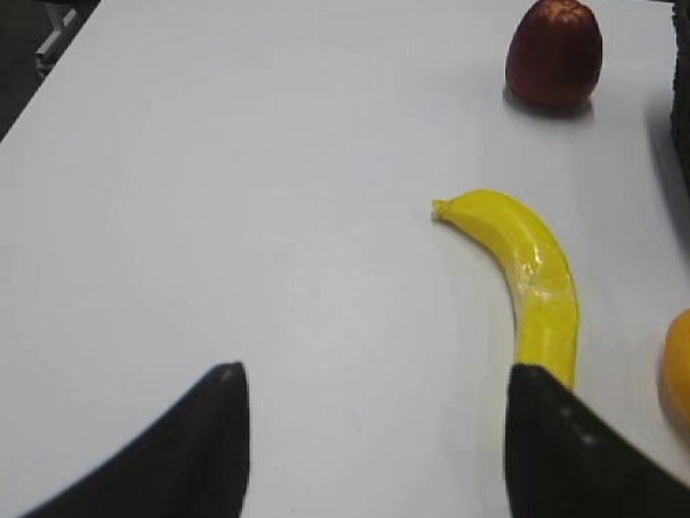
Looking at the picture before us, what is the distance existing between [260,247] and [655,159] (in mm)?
304

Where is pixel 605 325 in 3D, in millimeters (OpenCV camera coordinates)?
(161, 41, 412)

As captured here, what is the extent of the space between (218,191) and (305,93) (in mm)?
123

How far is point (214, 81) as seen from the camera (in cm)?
54.9

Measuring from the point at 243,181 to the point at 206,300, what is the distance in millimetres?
103

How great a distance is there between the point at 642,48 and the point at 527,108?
14.5 centimetres

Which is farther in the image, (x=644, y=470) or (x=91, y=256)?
(x=91, y=256)

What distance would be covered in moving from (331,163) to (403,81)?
0.115 meters

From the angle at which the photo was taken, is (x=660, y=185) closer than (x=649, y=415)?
No

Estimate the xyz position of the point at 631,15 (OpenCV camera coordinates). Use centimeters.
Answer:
(27.0, -22.9, 62.1)

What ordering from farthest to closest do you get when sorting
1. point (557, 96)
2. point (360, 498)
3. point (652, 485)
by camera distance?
point (557, 96)
point (360, 498)
point (652, 485)

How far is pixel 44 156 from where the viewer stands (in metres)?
0.491

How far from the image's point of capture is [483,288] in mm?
427

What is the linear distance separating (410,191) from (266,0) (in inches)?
10.54

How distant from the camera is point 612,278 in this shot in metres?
0.434

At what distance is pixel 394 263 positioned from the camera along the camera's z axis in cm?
43.8

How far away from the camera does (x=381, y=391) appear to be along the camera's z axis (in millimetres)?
384

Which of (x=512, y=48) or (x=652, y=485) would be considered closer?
(x=652, y=485)

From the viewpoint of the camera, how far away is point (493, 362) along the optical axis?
396 millimetres

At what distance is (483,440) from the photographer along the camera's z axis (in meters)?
0.368

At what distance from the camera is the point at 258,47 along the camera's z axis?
57.7cm

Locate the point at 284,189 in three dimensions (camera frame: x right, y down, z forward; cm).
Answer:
(-4.3, -4.9, 47.7)

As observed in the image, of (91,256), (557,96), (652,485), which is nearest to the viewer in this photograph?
(652,485)
